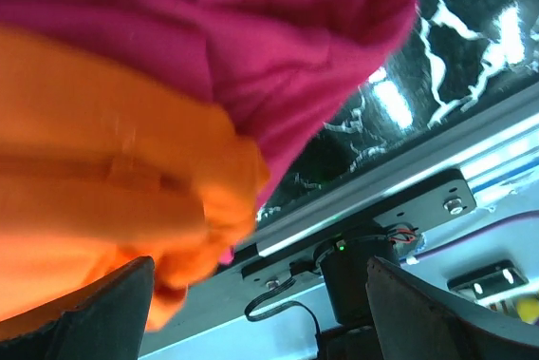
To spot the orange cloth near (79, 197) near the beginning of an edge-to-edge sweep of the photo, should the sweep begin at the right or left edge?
Left.

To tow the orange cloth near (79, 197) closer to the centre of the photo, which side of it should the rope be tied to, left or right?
Right.

